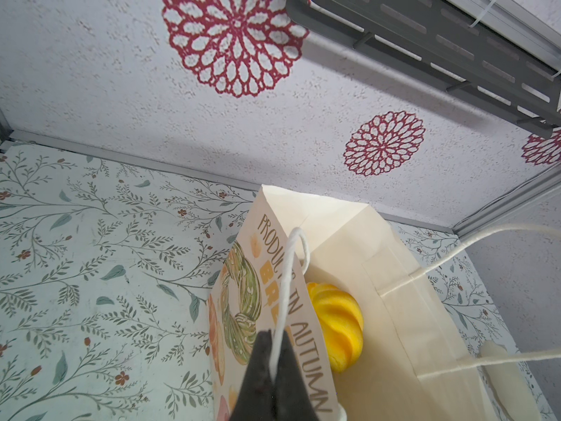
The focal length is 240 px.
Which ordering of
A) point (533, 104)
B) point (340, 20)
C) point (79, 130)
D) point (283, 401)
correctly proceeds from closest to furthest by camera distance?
point (283, 401), point (340, 20), point (533, 104), point (79, 130)

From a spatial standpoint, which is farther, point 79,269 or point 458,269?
point 458,269

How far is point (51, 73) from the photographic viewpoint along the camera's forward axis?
0.363 metres

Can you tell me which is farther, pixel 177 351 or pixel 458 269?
pixel 458 269

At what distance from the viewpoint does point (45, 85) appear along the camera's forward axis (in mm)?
375

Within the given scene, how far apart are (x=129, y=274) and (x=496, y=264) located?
942 millimetres

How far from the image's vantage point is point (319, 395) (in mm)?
119

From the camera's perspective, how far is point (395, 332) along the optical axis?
8.69 inches

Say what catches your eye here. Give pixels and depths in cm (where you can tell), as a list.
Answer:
- tall cream paper bag (349, 233): 24.3 cm
- white cord handle (288, 277)

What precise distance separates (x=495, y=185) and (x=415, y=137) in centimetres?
34.1

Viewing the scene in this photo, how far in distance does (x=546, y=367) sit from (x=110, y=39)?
3.602 ft

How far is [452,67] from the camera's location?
28.9 cm

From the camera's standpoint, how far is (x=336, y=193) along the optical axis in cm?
65.1

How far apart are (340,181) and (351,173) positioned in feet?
0.114

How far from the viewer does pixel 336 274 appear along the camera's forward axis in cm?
26.1

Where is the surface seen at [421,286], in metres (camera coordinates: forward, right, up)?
(0.207, 0.121, -0.061)

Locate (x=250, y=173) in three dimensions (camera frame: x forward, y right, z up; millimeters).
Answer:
(566, -75, 83)

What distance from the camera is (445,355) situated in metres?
0.188
